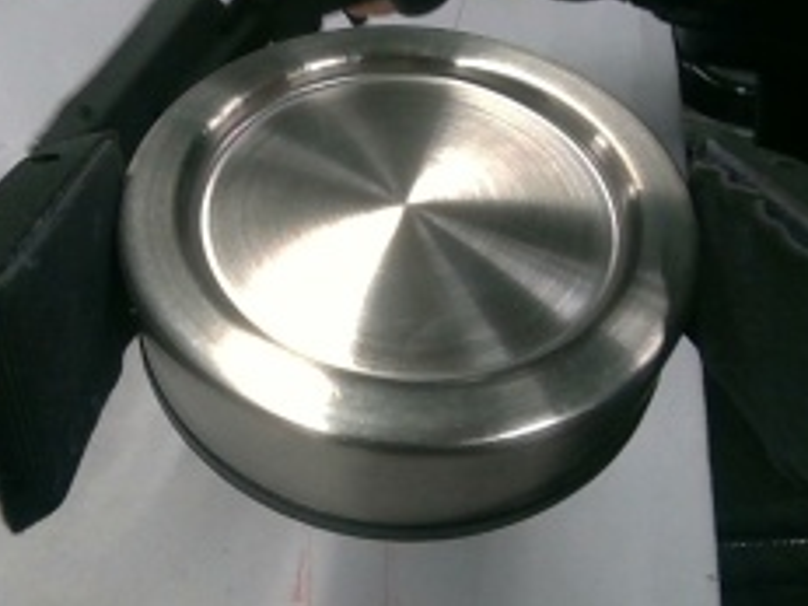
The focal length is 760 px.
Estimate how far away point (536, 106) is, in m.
0.11
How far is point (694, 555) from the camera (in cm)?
20.7
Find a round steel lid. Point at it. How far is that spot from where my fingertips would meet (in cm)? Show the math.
Where the fingertips would meet: at (390, 223), depth ≈ 10.8 cm
Round steel lid: at (410, 243), depth ≈ 9.1 cm
Forward = object depth - fingertip depth = 9.1 - 10.8 = -1.7 cm
Right of the fingertips ≈ 0.2 cm
Down from the fingertips ≈ 0.3 cm
Total distance = √(forward² + right² + down²) = √((-1.7)² + 0.2² + 0.3²) = 1.7 cm
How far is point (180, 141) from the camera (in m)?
0.10
